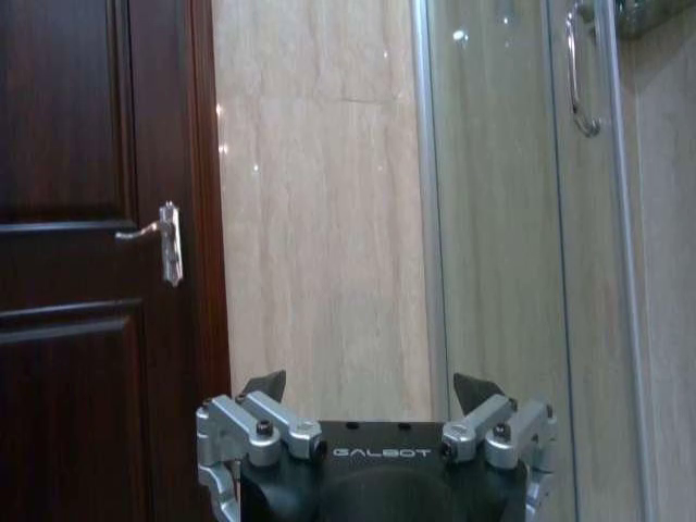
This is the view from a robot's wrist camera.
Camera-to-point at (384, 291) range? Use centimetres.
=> 89.4 cm.
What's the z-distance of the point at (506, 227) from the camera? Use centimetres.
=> 69.6 cm or so.
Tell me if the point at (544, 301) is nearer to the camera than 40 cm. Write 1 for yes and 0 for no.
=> 0
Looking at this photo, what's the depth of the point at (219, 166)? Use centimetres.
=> Estimated at 77.1 cm.
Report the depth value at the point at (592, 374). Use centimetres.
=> It's 55.0 cm away.
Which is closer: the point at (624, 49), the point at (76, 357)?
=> The point at (76, 357) is nearer the lens.
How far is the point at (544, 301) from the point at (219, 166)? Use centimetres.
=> That's roughly 67.7 cm.
